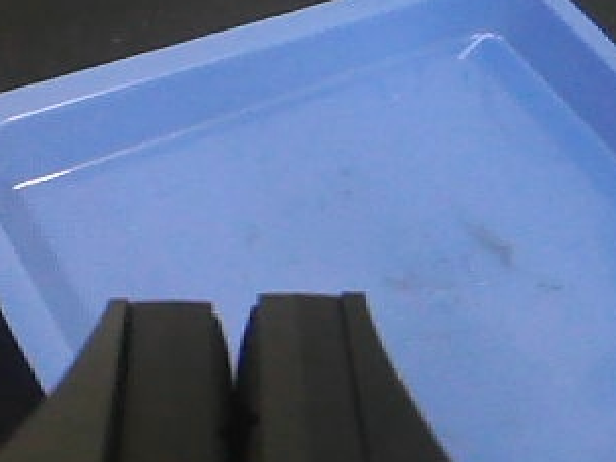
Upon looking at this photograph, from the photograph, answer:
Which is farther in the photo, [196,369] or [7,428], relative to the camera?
[7,428]

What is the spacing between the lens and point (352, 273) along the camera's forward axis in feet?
1.325

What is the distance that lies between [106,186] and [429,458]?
1.043 ft

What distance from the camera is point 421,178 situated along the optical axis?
1.462 ft

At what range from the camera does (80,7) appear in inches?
17.38

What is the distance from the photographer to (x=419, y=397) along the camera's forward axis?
382mm

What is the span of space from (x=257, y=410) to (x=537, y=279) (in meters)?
0.355

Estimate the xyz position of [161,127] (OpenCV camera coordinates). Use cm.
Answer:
(-6.0, -4.2, 40.5)

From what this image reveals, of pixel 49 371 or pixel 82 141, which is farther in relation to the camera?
pixel 82 141

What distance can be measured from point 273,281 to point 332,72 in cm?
11.8

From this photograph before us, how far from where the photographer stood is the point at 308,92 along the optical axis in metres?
0.451

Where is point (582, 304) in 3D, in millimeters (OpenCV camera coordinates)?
(112, 29, 433)

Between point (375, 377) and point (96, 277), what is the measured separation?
0.925ft

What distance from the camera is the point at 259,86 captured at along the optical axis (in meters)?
0.430

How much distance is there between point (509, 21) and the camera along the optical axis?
1.689ft

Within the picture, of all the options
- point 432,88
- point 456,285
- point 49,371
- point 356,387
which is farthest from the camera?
point 432,88

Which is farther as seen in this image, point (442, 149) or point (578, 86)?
point (578, 86)

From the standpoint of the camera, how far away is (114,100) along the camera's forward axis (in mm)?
381

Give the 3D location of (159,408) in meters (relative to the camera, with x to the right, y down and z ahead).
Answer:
(-0.013, 0.016, 0.092)

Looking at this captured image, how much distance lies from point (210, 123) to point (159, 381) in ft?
1.092

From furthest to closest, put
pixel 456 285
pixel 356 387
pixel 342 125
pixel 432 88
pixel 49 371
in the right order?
pixel 432 88 > pixel 342 125 > pixel 456 285 > pixel 49 371 > pixel 356 387

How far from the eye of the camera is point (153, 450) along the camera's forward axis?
8.7 cm
